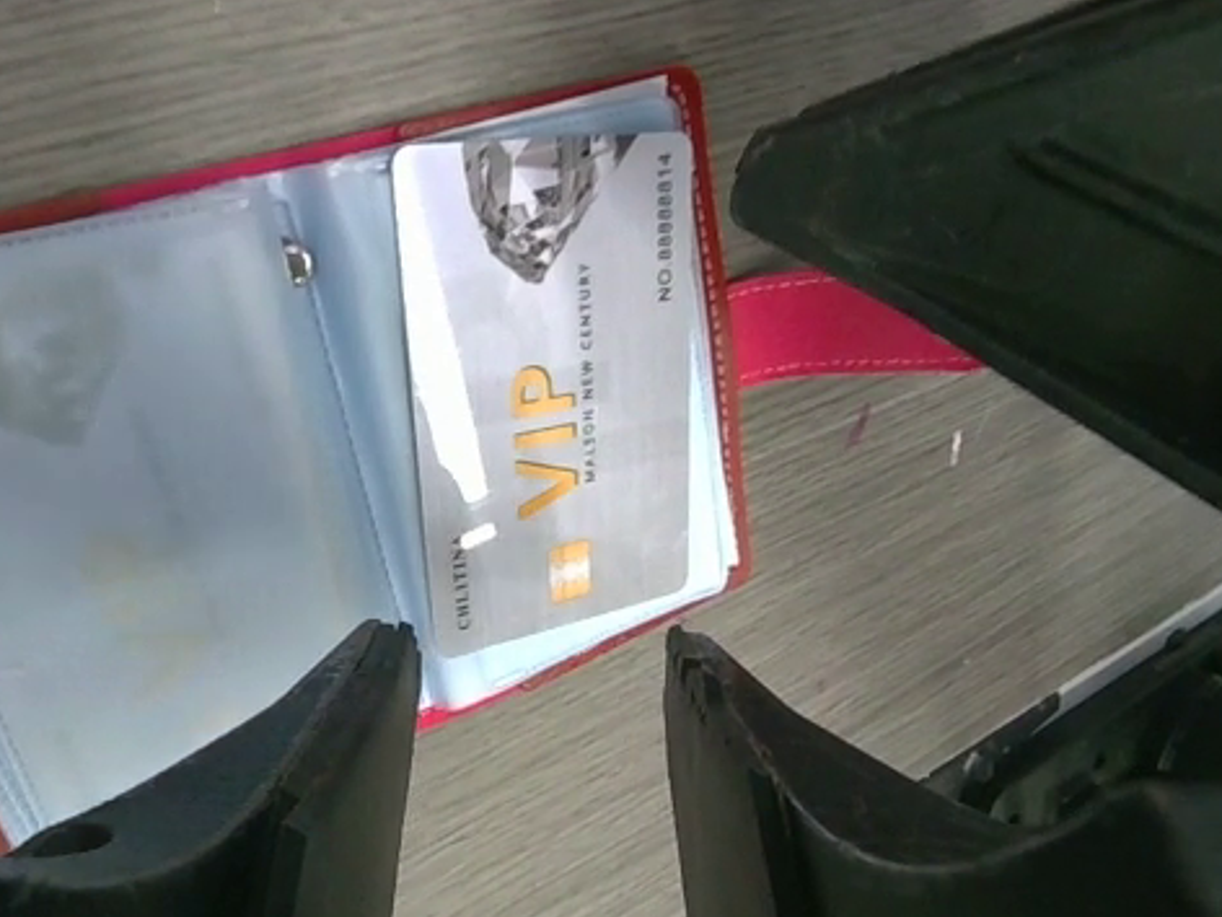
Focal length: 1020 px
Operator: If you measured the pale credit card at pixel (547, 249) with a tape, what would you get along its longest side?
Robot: approximately 8.5 centimeters
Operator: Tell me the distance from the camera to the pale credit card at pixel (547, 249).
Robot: approximately 16.9 centimeters
